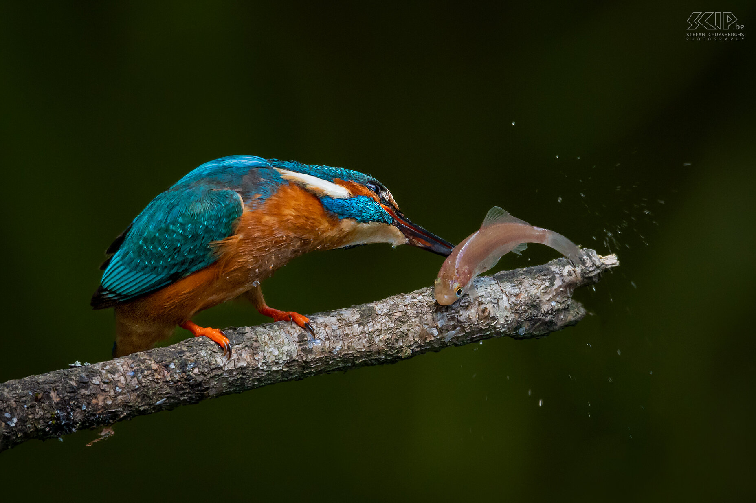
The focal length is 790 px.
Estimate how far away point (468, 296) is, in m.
0.357
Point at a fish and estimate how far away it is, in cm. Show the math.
Location: (493, 250)
Endpoints: (435, 279), (552, 231)
Apparent span = √((552 − 435)² + (279 − 231)²) = 126 px
Physical span ≈ 5.7 cm
Distance = focal length × physical span / apparent span = 790 × 5.7 / 126 = 35.7 cm
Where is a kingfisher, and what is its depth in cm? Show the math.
Location: (236, 243)
Endpoints: (91, 300), (388, 191)
Apparent span = √((388 − 91)² + (300 − 191)²) = 316 px
Physical span ≈ 14.2 cm
Distance = focal length × physical span / apparent span = 790 × 14.2 / 316 = 35.5 cm
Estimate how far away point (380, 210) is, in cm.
37.1
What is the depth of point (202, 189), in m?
0.352
